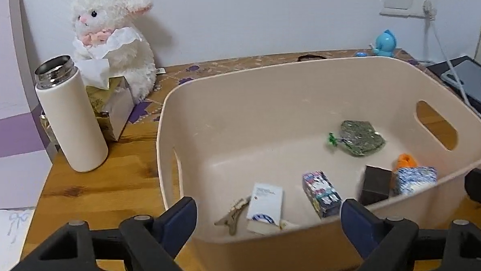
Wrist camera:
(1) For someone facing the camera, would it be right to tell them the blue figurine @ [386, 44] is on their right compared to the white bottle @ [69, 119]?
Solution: no
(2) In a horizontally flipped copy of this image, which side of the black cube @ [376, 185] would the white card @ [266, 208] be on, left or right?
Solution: right
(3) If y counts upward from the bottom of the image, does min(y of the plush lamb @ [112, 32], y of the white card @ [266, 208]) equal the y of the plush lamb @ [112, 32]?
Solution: no
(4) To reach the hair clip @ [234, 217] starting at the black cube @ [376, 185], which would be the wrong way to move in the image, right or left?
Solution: right
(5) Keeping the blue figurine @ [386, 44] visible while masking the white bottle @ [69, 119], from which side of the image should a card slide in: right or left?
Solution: left
